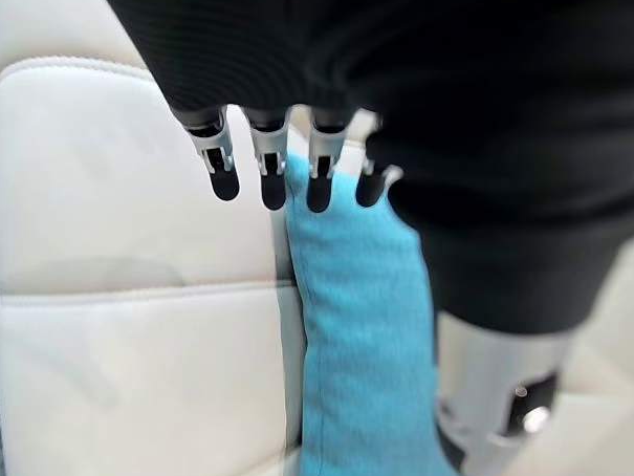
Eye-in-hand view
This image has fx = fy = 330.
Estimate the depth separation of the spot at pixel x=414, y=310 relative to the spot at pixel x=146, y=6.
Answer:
Roughly 233 millimeters.
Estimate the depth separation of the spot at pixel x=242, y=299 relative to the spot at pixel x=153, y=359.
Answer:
Roughly 49 millimeters.
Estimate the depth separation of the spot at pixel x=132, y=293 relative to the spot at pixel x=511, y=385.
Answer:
Roughly 198 millimeters.
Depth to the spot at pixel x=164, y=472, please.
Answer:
Roughly 254 millimeters.
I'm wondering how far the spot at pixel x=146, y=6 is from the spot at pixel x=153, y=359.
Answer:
Roughly 256 millimeters.
